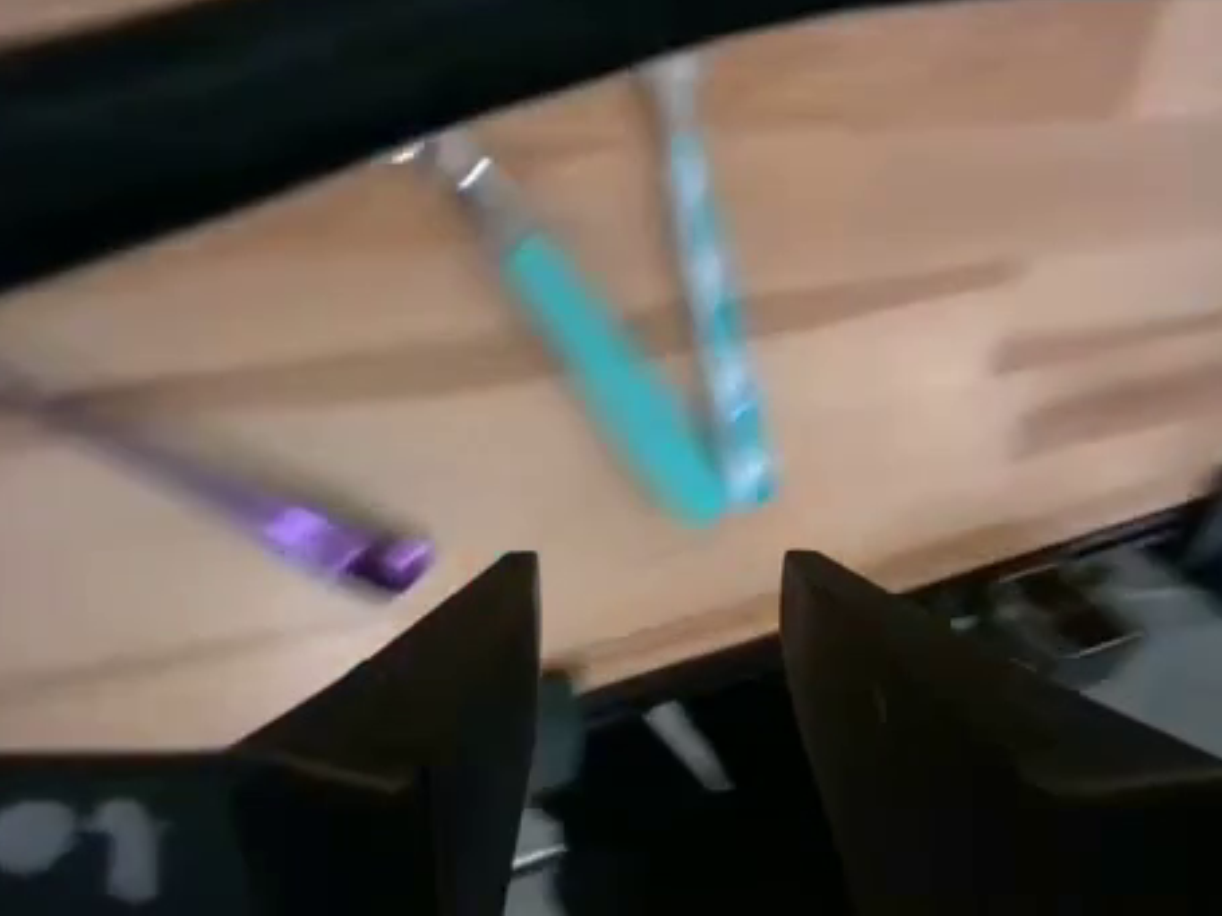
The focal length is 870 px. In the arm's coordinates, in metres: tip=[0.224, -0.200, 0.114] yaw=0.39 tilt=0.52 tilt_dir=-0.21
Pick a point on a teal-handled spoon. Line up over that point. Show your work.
Teal-handled spoon: pixel (592, 377)
Going straight down, the gripper lands at: (408, 241)
Offset right in the image ≈ 0.040 m
Offset up in the image ≈ -0.040 m
Image right, in the arm's axes = (cos(yaw), sin(yaw)) = (cos(0.39), sin(0.39)) = (0.925, 0.380)
Image up, in the arm's axes = (-sin(yaw), cos(yaw)) = (-0.380, 0.925)
Move = offset right × image right + offset up × image up = 0.040 × (0.925, 0.380) + (-0.040) × (-0.380, 0.925) = (0.052, -0.022) m
Goal = tip + move = (0.224, -0.200) + (0.052, -0.022) = (0.276, -0.222) m
Length of the move = √(0.052² + (-0.022)²) = 0.056 m
Lined up to begin with (within 0.02 m)? 0.056 ≥ 0.02, so no
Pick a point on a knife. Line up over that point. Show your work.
Knife: pixel (707, 326)
Going straight down, the gripper lands at: (408, 241)
Offset right in the image ≈ 0.079 m
Offset up in the image ≈ -0.038 m
Image right, in the arm's axes = (cos(yaw), sin(yaw)) = (cos(0.39), sin(0.39)) = (0.925, 0.380)
Image up, in the arm's axes = (-sin(yaw), cos(yaw)) = (-0.380, 0.925)
Move = offset right × image right + offset up × image up = 0.079 × (0.925, 0.380) + (-0.038) × (-0.380, 0.925) = (0.088, -0.005) m
Goal = tip + move = (0.224, -0.200) + (0.088, -0.005) = (0.312, -0.205) m
Length of the move = √(0.088² + (-0.005)²) = 0.088 m
Lined up to begin with (within 0.02 m)? 0.088 ≥ 0.02, so no
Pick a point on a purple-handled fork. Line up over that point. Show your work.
Purple-handled fork: pixel (237, 498)
Going straight down, the gripper lands at: (408, 241)
Offset right in the image ≈ -0.051 m
Offset up in the image ≈ -0.057 m
Image right, in the arm's axes = (cos(yaw), sin(yaw)) = (cos(0.39), sin(0.39)) = (0.925, 0.380)
Image up, in the arm's axes = (-sin(yaw), cos(yaw)) = (-0.380, 0.925)
Move = offset right × image right + offset up × image up = -0.051 × (0.925, 0.380) + (-0.057) × (-0.380, 0.925) = (-0.026, -0.072) m
Goal = tip + move = (0.224, -0.200) + (-0.026, -0.072) = (0.198, -0.272) m
Length of the move = √((-0.026)² + (-0.072)²) = 0.077 m
Lined up to begin with (within 0.02 m)? 0.077 ≥ 0.02, so no
